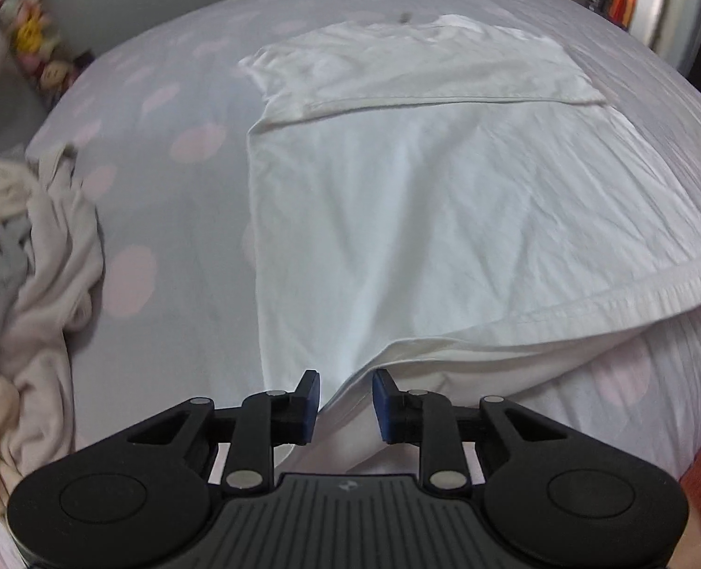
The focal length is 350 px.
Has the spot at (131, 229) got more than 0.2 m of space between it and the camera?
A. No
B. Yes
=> B
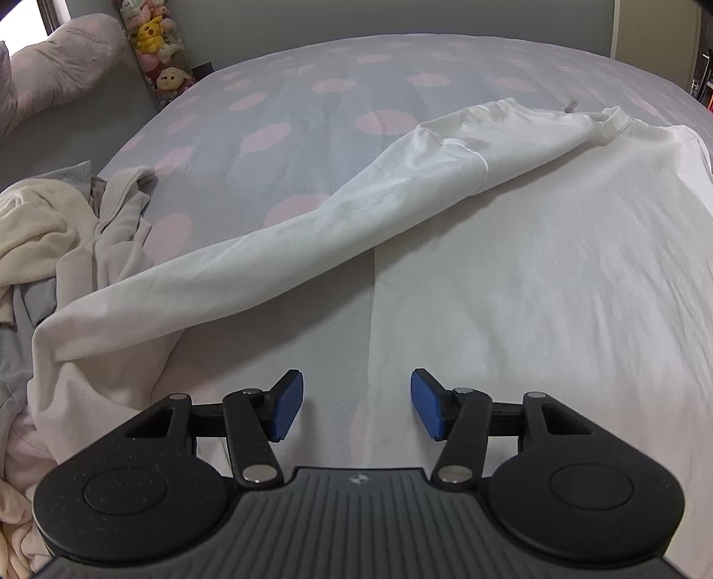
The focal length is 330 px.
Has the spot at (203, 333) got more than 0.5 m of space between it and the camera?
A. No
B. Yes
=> A
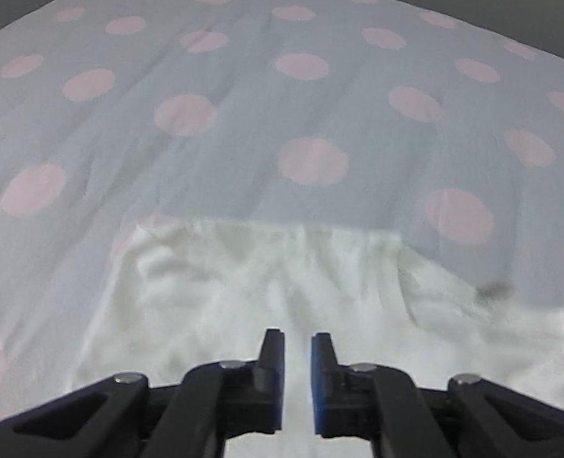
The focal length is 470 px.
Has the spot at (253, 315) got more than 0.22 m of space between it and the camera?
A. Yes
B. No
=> A
